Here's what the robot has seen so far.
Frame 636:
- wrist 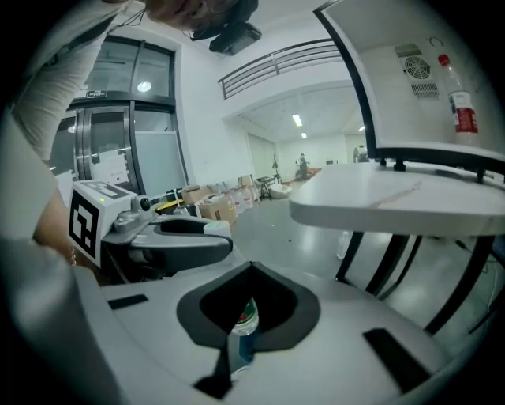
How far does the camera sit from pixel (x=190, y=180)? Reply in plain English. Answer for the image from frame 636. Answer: Looks like 2.54 meters.
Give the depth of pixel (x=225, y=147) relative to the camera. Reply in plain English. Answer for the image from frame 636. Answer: Its depth is about 3.30 meters.
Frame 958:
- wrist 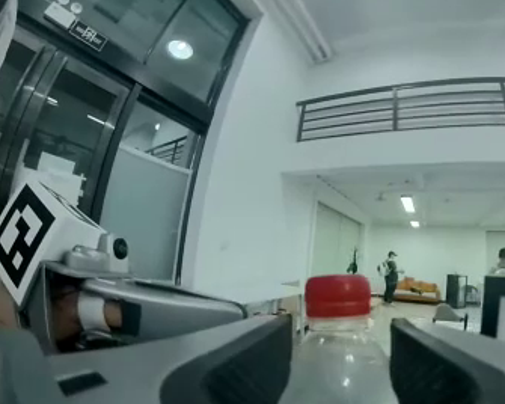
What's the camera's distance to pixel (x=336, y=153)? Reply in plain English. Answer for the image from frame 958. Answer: 3.22 meters or so.
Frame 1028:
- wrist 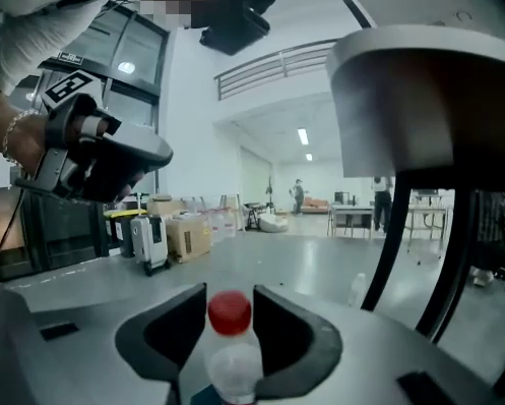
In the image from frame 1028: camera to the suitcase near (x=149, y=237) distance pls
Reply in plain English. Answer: 1.26 meters from the camera.
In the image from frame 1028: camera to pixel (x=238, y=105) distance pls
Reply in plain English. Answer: Looks like 3.14 meters.
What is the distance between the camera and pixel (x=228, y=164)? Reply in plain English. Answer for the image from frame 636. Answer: Close to 3.45 meters.
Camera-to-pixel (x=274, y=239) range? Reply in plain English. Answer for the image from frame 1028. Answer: The depth is 2.76 meters.
